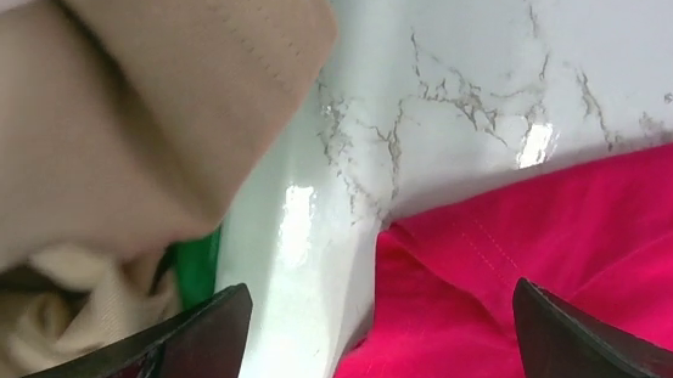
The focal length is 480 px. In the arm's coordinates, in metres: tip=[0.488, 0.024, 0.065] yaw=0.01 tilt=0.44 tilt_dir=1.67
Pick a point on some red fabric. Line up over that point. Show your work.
Red fabric: at (649, 238)
Spot straight below the gripper: (384, 235)
Offset right in the picture ≈ 0.103 m
Offset up in the picture ≈ 0.000 m
Picture right, in the arm's axes = (cos(yaw), sin(yaw)) = (cos(0.01), sin(0.01)) = (1.000, 0.010)
Picture up, in the arm's axes = (-sin(yaw), cos(yaw)) = (-0.010, 1.000)
Move = offset right · picture right + offset up · picture up = 0.103 · (1.000, 0.010) + 0.000 · (-0.010, 1.000) = (0.103, 0.001) m
New position = tip + move = (0.488, 0.024) + (0.103, 0.001) = (0.591, 0.025) m
Length of the move = √(0.103² + 0.001²) = 0.103 m
Lined up before moving (within 0.02 m)? 0.103 ≥ 0.02, so no
